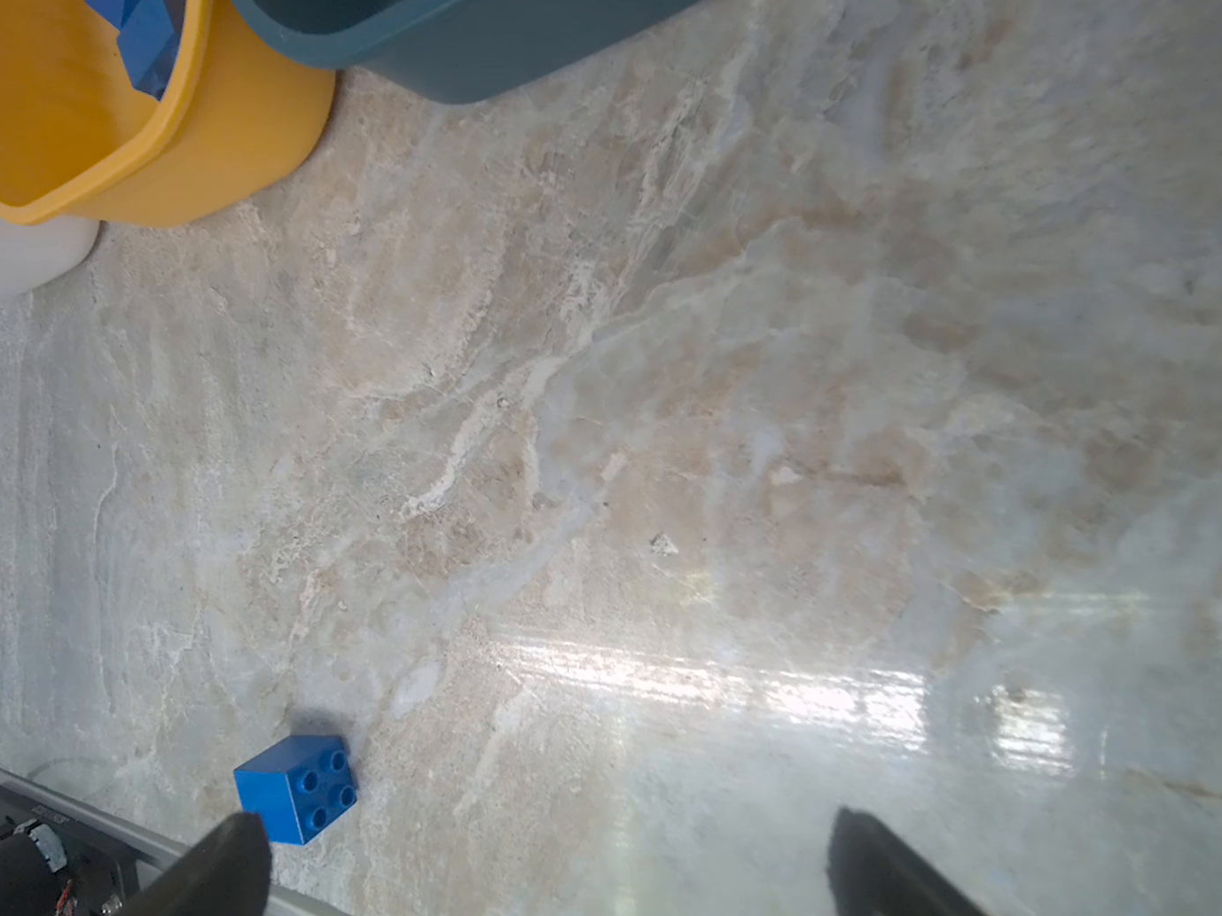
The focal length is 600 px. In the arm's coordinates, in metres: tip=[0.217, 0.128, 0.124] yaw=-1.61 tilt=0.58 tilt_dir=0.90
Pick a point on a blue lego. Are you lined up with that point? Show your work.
Blue lego: pixel (295, 785)
Spot straight below the gripper: (706, 624)
Gap right in the image ≈ -0.168 m
Gap up in the image ≈ -0.085 m
Image right, in the arm's axes = (cos(yaw), sin(yaw)) = (cos(-1.61), sin(-1.61)) = (-0.039, -0.999)
Image up, in the arm's axes = (-sin(yaw), cos(yaw)) = (0.999, -0.039)
Move = gap right × image right + gap up × image up = -0.168 × (-0.039, -0.999) + (-0.085) × (0.999, -0.039) = (-0.078, 0.171) m
Goal = tip + move = (0.217, 0.128) + (-0.078, 0.171) = (0.139, 0.299) m
Length of the move = √((-0.078)² + 0.171²) = 0.188 m
Lined up (within 0.02 m)? 0.188 ≥ 0.02, so no
